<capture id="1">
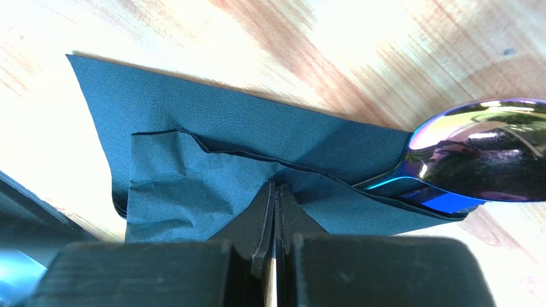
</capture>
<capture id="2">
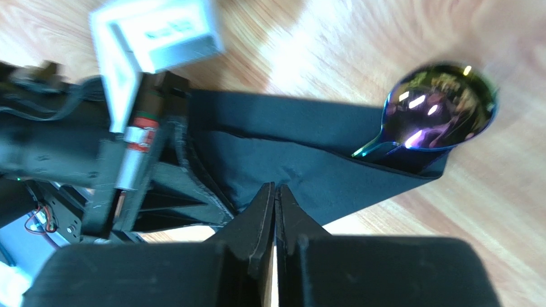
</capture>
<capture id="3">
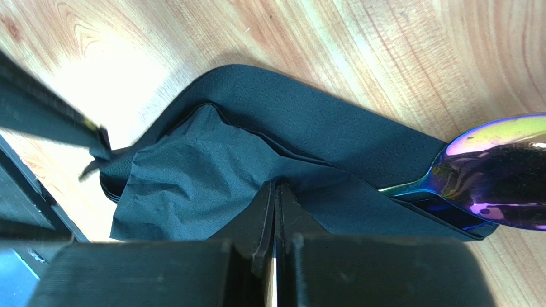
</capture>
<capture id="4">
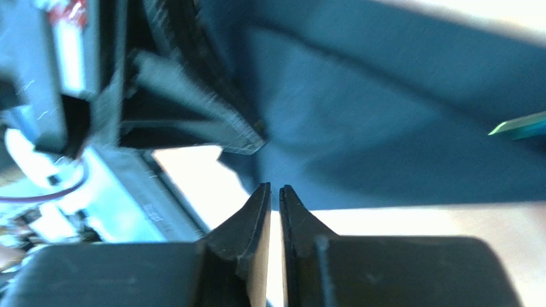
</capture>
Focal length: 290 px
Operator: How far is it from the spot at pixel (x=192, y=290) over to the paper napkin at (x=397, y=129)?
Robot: about 0.118m
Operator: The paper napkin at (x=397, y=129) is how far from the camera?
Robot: about 0.128m
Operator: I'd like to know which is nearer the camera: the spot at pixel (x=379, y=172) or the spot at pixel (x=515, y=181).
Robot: the spot at pixel (x=515, y=181)
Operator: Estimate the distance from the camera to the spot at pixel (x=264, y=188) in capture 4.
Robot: about 0.135m
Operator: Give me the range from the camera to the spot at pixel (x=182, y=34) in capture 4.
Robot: about 0.114m
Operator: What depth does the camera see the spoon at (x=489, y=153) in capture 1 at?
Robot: about 0.090m
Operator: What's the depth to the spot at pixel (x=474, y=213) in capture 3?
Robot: about 0.100m
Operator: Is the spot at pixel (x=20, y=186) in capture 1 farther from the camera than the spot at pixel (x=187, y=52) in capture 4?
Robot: yes
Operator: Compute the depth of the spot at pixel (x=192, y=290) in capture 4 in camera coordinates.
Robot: about 0.033m
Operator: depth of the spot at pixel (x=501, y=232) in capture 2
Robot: about 0.157m
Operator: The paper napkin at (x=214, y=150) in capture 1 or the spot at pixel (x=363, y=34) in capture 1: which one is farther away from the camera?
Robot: the paper napkin at (x=214, y=150) in capture 1
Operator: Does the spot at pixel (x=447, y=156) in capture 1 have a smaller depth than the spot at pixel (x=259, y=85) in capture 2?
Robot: yes
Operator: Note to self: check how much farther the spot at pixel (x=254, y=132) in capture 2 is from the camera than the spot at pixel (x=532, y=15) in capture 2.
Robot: about 0.087m
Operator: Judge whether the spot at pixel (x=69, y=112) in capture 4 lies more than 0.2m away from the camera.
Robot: no
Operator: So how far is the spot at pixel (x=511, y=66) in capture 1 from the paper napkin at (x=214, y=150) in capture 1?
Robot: about 0.122m
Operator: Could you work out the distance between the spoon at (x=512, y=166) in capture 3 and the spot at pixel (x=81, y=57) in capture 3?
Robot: about 0.216m
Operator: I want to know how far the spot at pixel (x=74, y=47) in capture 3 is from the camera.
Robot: about 0.173m
